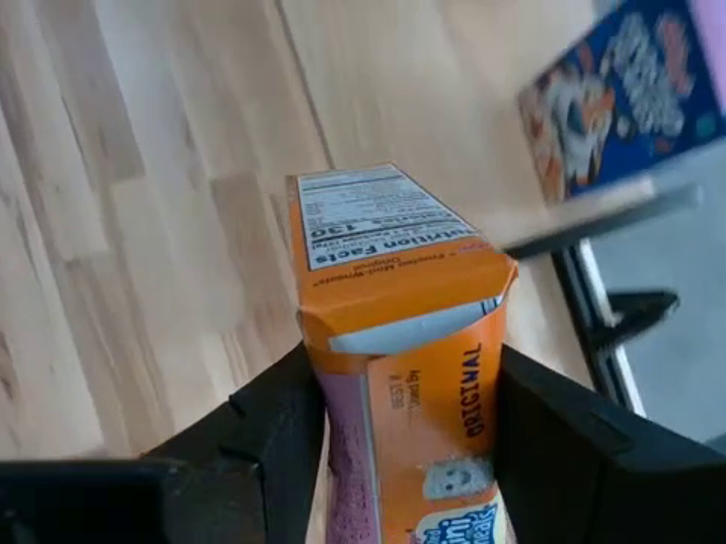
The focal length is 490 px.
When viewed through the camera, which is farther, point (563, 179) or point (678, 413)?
point (678, 413)

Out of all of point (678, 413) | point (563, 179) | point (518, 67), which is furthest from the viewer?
point (678, 413)

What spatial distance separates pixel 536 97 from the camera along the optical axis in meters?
0.281

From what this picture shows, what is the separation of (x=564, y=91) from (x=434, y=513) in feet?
0.771

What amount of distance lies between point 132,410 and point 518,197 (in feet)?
1.052

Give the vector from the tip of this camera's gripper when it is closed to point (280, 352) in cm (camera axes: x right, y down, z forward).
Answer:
(-7.7, 4.8, 29.3)

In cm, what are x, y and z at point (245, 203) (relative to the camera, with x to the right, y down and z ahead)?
(-9.8, -5.7, 40.6)

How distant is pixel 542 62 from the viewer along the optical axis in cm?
30.5

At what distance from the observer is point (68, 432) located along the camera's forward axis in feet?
1.193

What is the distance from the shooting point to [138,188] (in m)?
0.390

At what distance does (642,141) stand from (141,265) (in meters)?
0.347

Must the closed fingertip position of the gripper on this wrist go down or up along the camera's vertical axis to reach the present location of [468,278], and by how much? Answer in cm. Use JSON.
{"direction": "up", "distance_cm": 1.7}

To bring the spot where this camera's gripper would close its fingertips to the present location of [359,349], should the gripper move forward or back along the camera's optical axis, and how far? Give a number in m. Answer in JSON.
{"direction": "back", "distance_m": 0.032}

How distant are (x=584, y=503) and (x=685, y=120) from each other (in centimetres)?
18.9

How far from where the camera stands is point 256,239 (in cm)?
40.6

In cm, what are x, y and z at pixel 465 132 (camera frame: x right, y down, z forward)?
(6.0, -8.3, 29.1)

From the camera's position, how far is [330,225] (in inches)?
4.23

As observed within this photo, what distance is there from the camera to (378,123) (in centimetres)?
28.0

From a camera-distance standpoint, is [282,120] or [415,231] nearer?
[415,231]

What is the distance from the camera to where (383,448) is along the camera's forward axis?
8.5 cm

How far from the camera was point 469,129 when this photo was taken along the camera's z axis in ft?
0.956

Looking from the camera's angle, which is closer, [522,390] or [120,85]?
[522,390]

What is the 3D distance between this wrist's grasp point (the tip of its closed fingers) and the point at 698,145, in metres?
0.163

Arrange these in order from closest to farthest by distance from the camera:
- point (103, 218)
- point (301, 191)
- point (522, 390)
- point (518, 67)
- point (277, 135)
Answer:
point (522, 390)
point (301, 191)
point (518, 67)
point (103, 218)
point (277, 135)

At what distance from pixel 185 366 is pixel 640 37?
0.359 metres

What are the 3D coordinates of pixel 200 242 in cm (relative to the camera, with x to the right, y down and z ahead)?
(-13.2, -2.4, 39.6)

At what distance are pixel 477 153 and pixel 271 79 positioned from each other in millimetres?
218
